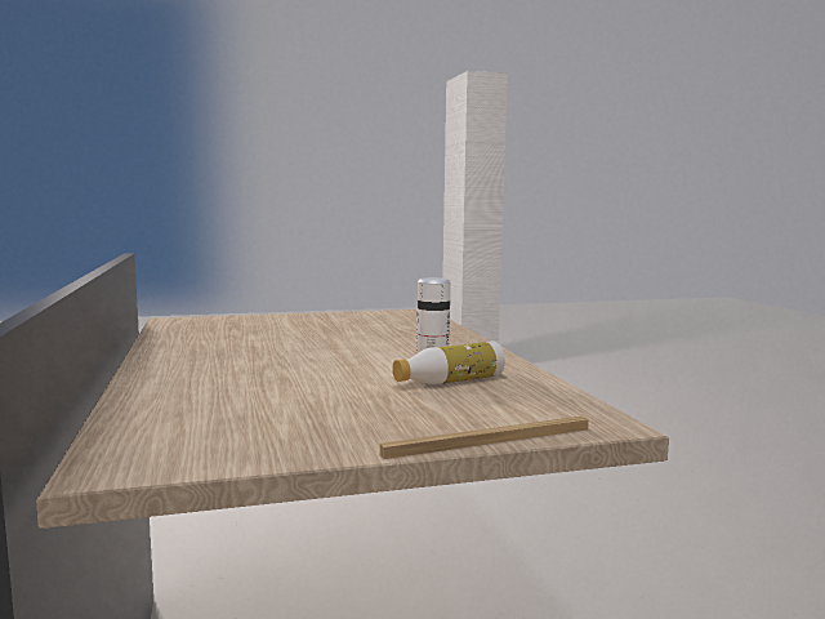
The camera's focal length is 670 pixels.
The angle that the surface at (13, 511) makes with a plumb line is 0°.
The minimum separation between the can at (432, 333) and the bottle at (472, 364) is 7.1 cm.
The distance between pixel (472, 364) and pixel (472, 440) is 24.6 cm.
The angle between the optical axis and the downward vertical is 81°.
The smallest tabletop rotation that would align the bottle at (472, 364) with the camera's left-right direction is 29°.
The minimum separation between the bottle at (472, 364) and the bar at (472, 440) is 19.8 cm.
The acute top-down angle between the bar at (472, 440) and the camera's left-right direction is 22°.
